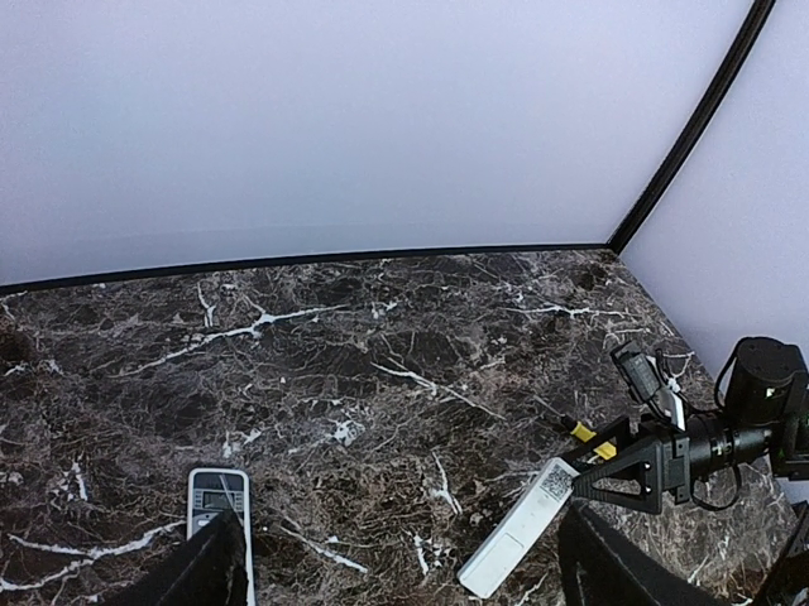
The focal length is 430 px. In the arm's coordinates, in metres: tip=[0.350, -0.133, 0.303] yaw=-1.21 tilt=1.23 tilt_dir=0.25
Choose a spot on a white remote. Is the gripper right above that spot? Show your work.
White remote: pixel (515, 535)
Where the gripper would land: below the picture
Error right in the picture ≈ 0.189 m
Error up in the picture ≈ 0.073 m
Picture right, in the arm's axes = (cos(yaw), sin(yaw)) = (cos(-1.21), sin(-1.21)) = (0.353, -0.936)
Picture up, in the arm's axes = (-sin(yaw), cos(yaw)) = (0.936, 0.353)
Move = error right · picture right + error up · picture up = 0.189 · (0.353, -0.936) + 0.073 · (0.936, 0.353) = (0.135, -0.151) m
Goal = tip + move = (0.350, -0.133) + (0.135, -0.151) = (0.485, -0.284) m
Distance to move = √(0.135² + (-0.151)²) = 0.203 m
Lined up (within 0.02 m)? 0.203 ≥ 0.02, so no
